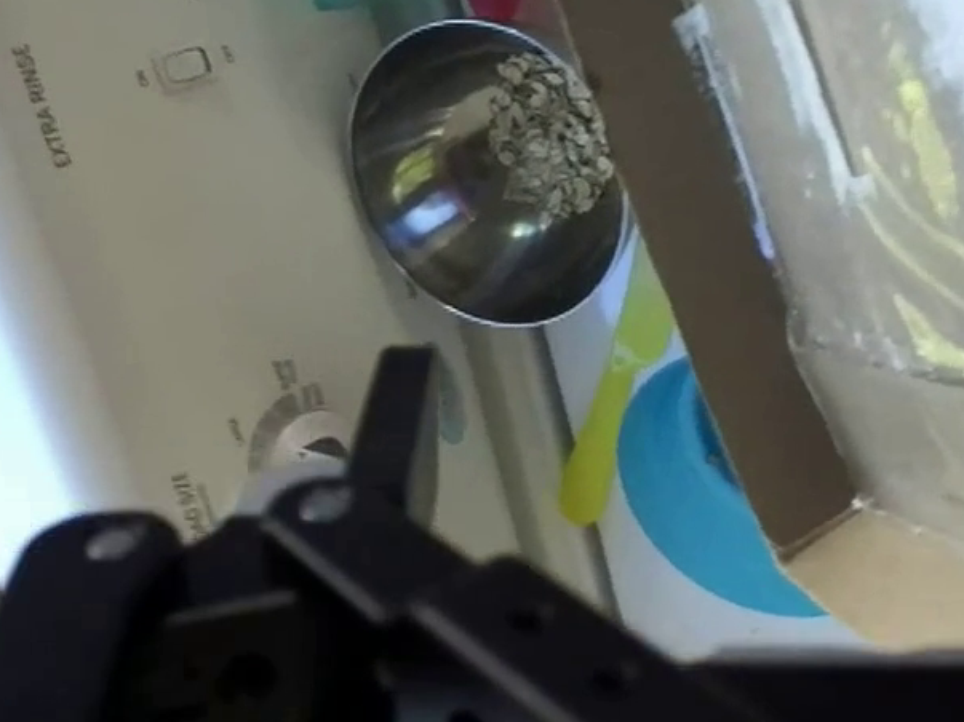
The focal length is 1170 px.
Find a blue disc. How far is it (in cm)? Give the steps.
Location: (683, 492)
Opposite edges: (635, 393), (752, 609)
Size in the image = √((752 − 635)² + (609 − 393)²) = 246 px
Actual size ≈ 9.9 cm
Distance = focal length × actual size / size in the image = 1170 × 9.9 / 246 = 47.1 cm
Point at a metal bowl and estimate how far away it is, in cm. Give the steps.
Location: (512, 269)
Opposite edges: (413, 30), (548, 322)
Size in the image = √((548 − 413)² + (322 − 30)²) = 322 px
Actual size ≈ 12.1 cm
Distance = focal length × actual size / size in the image = 1170 × 12.1 / 322 = 44.0 cm
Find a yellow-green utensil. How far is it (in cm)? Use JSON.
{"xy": [640, 325], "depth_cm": 49.8}
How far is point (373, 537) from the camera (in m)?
0.110
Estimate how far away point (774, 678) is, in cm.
9.3
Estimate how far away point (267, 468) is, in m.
0.475
